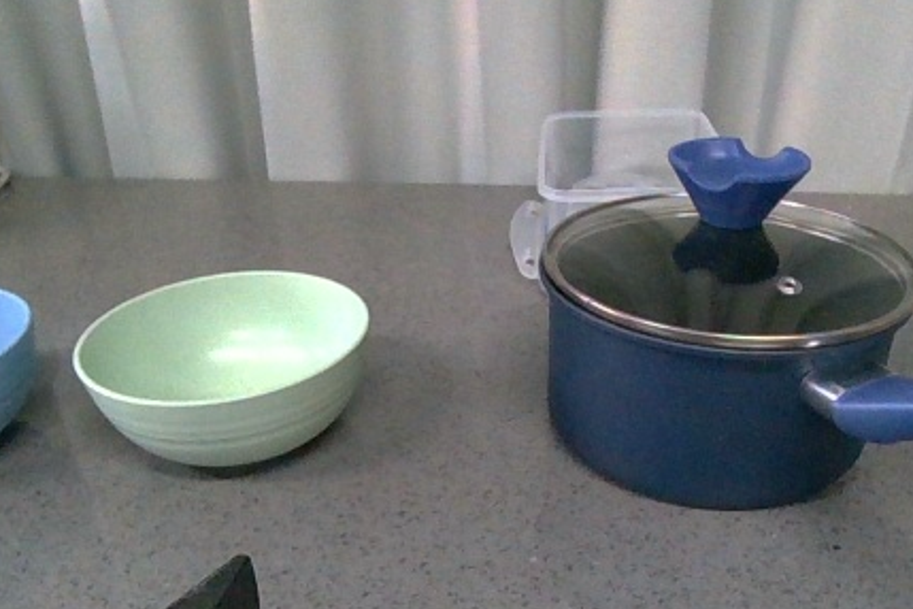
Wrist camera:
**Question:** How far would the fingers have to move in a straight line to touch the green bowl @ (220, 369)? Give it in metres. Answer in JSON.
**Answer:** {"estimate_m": 0.390}

